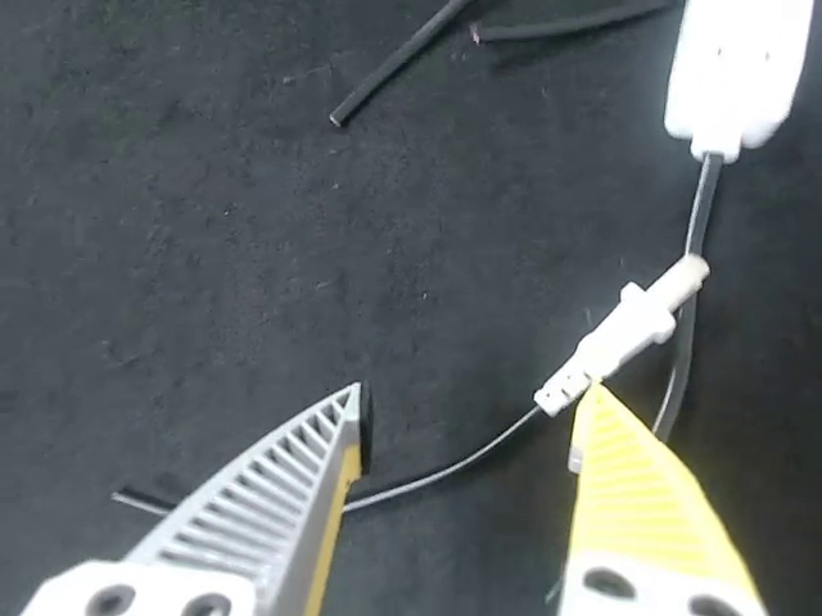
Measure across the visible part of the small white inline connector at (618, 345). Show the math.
True span ~ 5.0 cm
Edges: (570, 403), (695, 254)
Span in the image = sqrt((695 - 570)**2 + (403 - 254)**2) = 194 px
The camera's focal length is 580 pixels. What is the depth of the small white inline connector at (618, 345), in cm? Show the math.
Distance = focal length * true span / span in the image = 580 * 5.0 / 194 = 14.9 cm
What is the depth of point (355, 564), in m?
0.158
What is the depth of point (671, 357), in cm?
15.7
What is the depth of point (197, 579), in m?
0.073
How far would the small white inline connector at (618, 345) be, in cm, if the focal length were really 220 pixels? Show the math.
Distance = focal length * true span / span in the image = 220 * 5.0 / 194 = 5.7 cm
